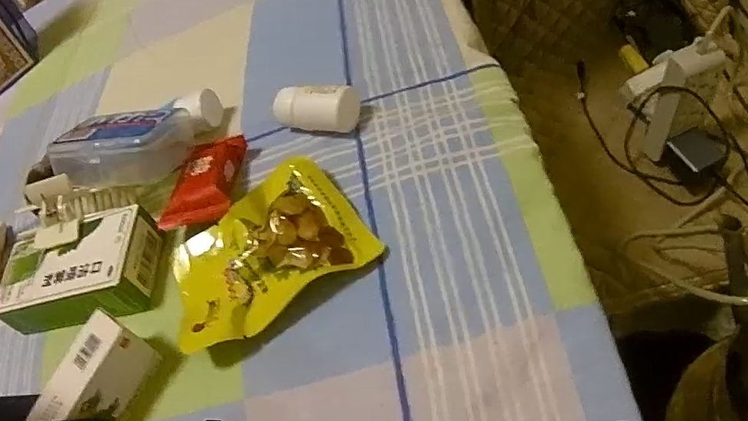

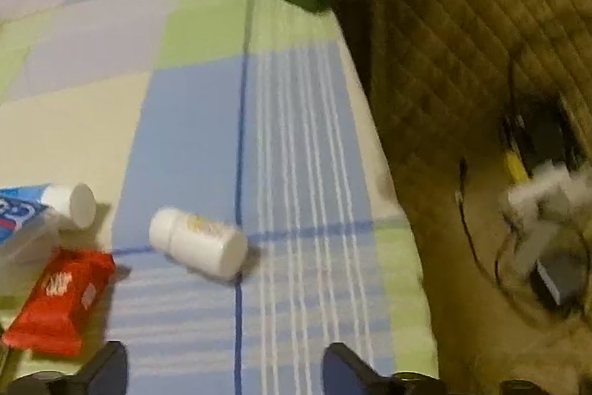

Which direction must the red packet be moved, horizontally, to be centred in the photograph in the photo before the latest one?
right
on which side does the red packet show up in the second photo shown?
left
